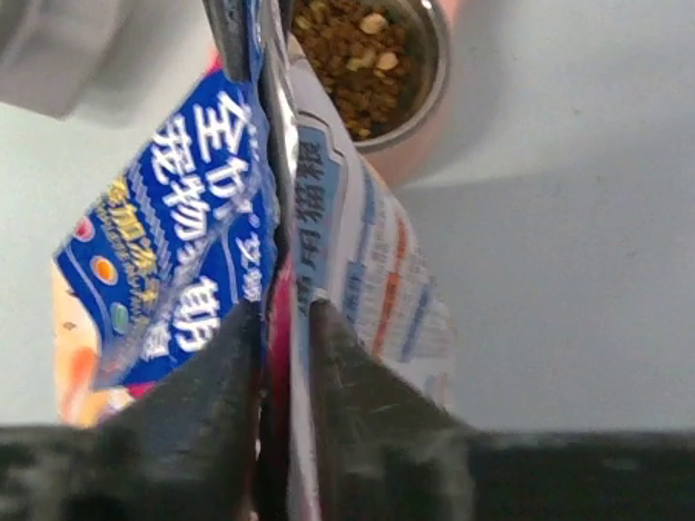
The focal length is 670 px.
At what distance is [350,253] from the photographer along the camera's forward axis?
0.204 meters

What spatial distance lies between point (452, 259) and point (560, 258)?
75 millimetres

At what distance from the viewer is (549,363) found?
0.445m

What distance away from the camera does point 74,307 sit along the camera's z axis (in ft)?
0.892

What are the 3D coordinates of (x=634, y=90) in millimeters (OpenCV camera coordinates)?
(203, -122, 489)

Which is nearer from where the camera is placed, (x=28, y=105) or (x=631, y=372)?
(x=28, y=105)

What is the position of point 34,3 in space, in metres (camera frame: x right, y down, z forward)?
(-0.194, -0.159, 0.386)

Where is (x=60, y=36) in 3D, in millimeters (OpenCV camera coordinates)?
(-177, -138, 388)

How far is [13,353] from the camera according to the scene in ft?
1.236

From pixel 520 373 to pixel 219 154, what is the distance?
29.9 centimetres

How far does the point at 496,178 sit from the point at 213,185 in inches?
11.39

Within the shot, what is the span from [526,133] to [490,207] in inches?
2.37

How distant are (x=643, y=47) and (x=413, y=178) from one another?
205mm

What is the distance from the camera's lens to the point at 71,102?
0.377 metres

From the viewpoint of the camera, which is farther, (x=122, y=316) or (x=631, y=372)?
(x=631, y=372)

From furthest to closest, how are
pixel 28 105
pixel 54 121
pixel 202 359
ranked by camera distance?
pixel 54 121, pixel 28 105, pixel 202 359

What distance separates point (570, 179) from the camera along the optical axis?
0.468 metres

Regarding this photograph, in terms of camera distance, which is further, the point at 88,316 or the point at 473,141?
the point at 473,141

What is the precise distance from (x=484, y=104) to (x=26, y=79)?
0.297 m

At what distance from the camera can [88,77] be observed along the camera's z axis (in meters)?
0.386

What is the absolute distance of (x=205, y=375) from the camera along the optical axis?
0.098 metres

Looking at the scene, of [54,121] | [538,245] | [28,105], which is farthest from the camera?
[538,245]

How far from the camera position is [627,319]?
462 mm
